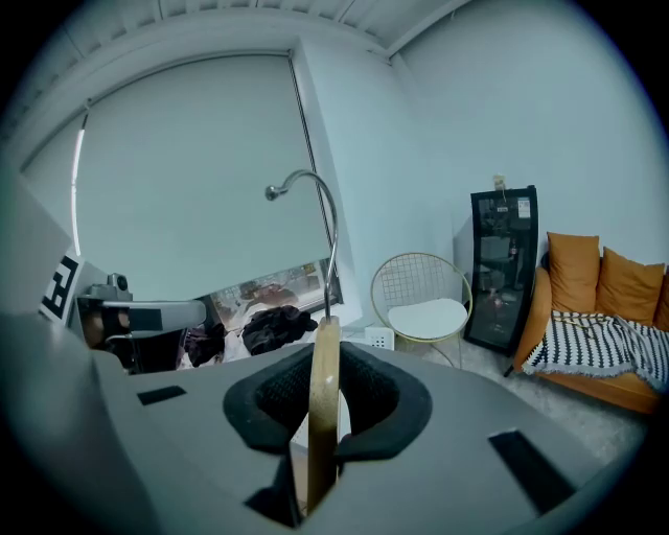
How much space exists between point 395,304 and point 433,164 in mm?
1264

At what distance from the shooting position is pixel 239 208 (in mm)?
783

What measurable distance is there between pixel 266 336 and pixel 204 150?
1115 millimetres

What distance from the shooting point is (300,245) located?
96.8 centimetres

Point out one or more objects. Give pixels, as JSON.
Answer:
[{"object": "wooden clothes hanger", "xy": [325, 418]}, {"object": "metal hook", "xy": [336, 225]}]

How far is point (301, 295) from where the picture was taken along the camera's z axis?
1333 millimetres

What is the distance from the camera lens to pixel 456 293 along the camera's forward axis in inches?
48.62

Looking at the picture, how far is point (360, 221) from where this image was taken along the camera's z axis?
89.7 centimetres

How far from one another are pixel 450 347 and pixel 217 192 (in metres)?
1.824

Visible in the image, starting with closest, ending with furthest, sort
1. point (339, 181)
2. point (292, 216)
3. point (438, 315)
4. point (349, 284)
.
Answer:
point (438, 315) < point (339, 181) < point (292, 216) < point (349, 284)

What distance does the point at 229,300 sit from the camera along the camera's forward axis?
1.092 metres

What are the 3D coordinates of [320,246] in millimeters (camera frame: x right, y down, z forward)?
(-86, -121, 1027)

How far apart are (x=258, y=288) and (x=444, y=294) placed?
5.481ft

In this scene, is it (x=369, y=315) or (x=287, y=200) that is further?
(x=369, y=315)

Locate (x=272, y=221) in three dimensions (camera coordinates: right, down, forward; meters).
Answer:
(-0.359, -0.255, 0.874)

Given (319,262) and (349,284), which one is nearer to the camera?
(349,284)

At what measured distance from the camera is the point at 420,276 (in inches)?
46.15

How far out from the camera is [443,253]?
1272mm
